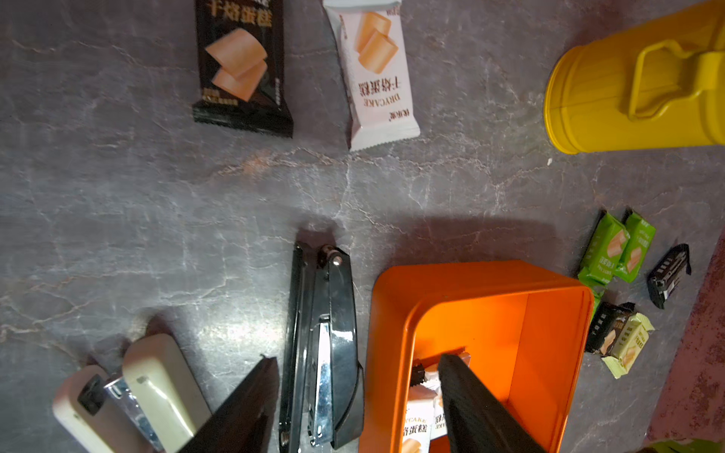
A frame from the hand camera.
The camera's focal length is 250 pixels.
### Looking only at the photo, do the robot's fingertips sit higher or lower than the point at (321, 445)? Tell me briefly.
The robot's fingertips are higher in the photo.

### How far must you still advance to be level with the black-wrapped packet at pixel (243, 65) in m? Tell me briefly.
0.098 m more.

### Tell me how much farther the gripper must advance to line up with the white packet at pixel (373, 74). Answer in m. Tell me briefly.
Approximately 0.126 m.

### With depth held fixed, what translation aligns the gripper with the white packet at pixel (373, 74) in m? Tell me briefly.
About 0.009 m right and 0.095 m up.

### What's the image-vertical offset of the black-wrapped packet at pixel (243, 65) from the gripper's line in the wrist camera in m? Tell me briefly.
Shift 0.098 m up to line up.

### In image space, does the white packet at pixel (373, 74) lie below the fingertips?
No.

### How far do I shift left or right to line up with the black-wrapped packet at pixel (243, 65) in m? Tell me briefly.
Estimate: 0.063 m left.

